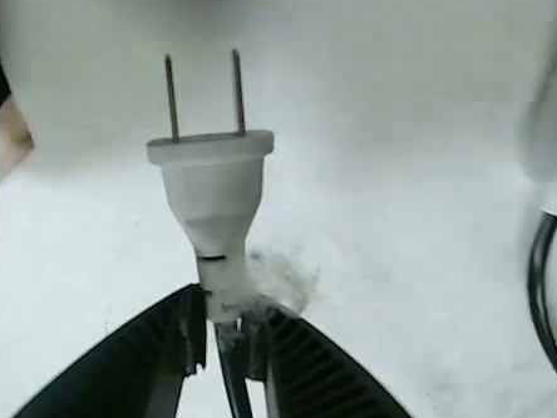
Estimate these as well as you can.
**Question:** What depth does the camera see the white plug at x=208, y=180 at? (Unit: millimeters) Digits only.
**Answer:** 113

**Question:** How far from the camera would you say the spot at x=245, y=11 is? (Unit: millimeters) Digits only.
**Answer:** 151

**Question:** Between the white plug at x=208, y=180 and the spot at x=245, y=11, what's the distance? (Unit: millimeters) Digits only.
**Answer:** 60

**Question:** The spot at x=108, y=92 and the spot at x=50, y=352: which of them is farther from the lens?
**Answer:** spot at x=50, y=352

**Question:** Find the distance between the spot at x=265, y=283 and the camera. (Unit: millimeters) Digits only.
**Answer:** 195

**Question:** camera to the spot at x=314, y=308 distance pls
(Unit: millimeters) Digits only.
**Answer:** 203

